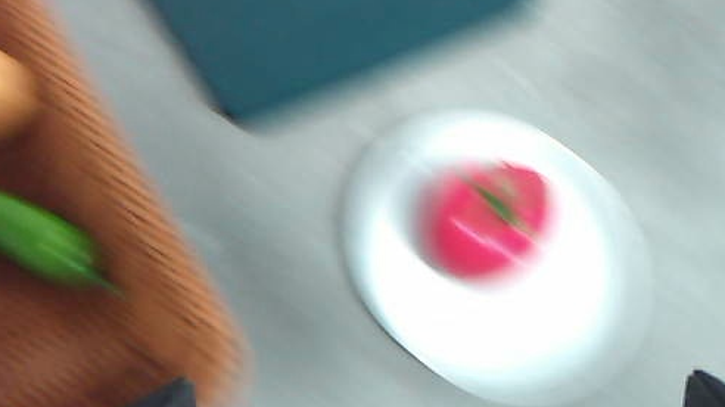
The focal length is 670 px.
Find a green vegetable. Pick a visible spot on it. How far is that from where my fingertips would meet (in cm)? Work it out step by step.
Where the fingertips would meet: pixel (448, 393), depth ~ 12.3 cm
Green vegetable: pixel (27, 236), depth ~ 31.3 cm
Ahead = object depth - fingertip depth = 31.3 - 12.3 = 19.0 cm
Right of the fingertips ~ -19.4 cm
Down from the fingertips ~ -2.8 cm
Distance = sqrt(ahead**2 + right**2 + down**2) = sqrt(19.0**2 + (-19.4)**2 + (-2.8)**2) = 27.3 cm
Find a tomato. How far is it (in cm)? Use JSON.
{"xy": [487, 221], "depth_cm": 38.2}
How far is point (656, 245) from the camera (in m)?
0.48
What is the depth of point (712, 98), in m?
0.56
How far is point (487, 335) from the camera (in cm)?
40.8
